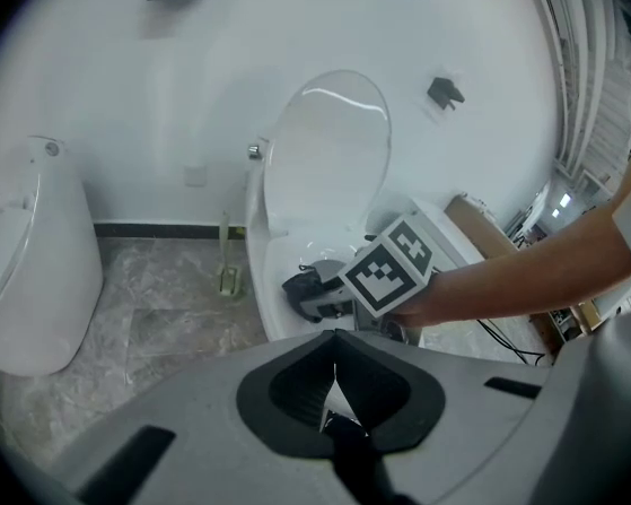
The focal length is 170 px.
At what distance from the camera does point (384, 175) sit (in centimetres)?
47.4

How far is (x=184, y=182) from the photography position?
0.596 meters

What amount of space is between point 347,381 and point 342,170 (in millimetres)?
459

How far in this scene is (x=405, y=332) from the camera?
18.6 cm

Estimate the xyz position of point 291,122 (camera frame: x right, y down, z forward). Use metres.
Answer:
(-0.054, -0.271, 0.304)

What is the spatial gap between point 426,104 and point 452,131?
297 mm

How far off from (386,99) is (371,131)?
0.411m

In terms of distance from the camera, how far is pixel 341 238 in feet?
1.609

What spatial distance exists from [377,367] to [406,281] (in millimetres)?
93

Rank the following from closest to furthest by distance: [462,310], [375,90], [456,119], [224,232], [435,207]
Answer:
[462,310], [375,90], [224,232], [456,119], [435,207]

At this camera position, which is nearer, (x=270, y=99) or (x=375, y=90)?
(x=375, y=90)

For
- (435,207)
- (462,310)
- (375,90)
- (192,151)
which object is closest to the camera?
(462,310)

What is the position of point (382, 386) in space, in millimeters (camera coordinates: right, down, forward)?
(30, 63, 64)

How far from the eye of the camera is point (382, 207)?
1.049 meters

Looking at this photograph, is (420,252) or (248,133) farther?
(248,133)

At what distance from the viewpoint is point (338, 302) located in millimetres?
210

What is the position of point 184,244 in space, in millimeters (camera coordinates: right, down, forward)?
(-664, -35, 758)

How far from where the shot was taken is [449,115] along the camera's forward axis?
2.031 feet

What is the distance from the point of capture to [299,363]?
0.074m

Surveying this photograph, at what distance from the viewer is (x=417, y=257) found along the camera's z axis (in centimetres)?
14.3

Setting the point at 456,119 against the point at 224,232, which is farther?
the point at 456,119

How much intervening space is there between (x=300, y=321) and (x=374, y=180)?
439 millimetres

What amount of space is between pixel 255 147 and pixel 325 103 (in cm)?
19.0
